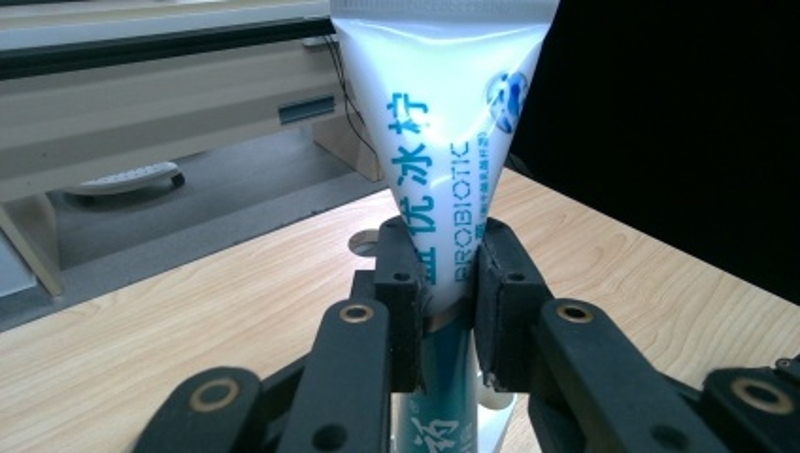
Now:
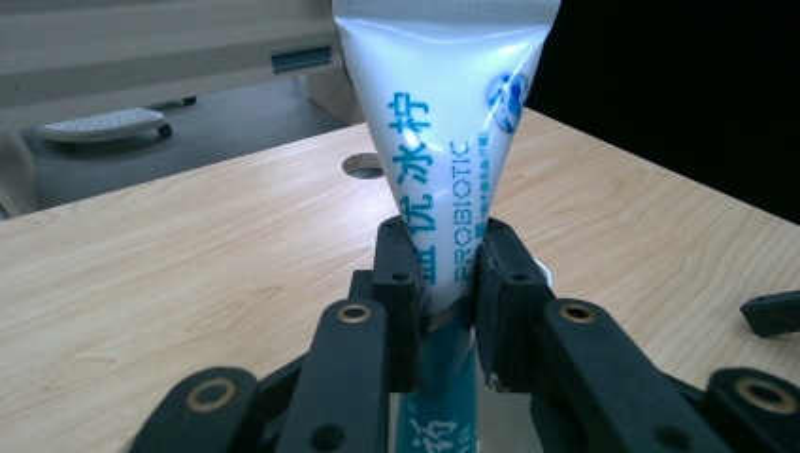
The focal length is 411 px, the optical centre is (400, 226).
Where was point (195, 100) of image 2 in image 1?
[206, 152]
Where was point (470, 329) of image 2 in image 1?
moved
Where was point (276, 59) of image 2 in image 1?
[283, 112]
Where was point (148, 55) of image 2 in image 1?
[164, 117]
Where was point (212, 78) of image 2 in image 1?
[223, 133]
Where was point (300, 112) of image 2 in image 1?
[307, 155]
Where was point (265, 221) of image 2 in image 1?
[281, 305]
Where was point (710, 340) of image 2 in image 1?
hidden
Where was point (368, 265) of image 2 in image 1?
hidden
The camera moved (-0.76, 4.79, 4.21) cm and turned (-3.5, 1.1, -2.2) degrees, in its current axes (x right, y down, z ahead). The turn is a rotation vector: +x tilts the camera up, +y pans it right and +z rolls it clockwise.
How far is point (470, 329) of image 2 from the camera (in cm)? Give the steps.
Same point in image 1: it moved, so can't triangulate
Depth by eye ≈ 9.8 cm
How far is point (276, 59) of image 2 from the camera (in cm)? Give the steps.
Same point in image 1: (283, 112)
Lens distortion: small
Without the rotation = (283, 112) rotated by (3.5, -1.1, 2.2) degrees = (277, 79)
Shift in y = 79 - 59 = 20 px
Pixels from centre = 79 - 226 = -147 px
Depth = (focal length × move down - pixels from centre × move ahead) / shift = (411 × 4.79 - (-147) × 4.21) / 20 = (1968.69 - (-618.87)) / 20 = 2587.56 / 20 = 129.4 cm
